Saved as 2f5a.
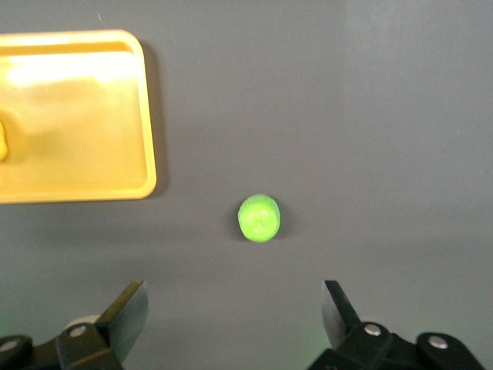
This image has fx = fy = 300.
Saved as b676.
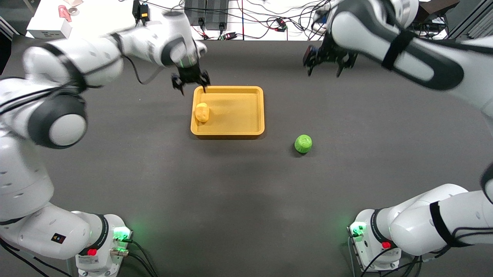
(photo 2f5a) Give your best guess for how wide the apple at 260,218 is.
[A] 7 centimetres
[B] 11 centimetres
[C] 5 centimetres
[A]
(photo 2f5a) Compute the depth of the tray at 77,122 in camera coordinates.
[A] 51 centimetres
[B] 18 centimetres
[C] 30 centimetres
[A]
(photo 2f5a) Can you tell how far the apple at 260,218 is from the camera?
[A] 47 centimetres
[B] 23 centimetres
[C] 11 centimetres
[A]
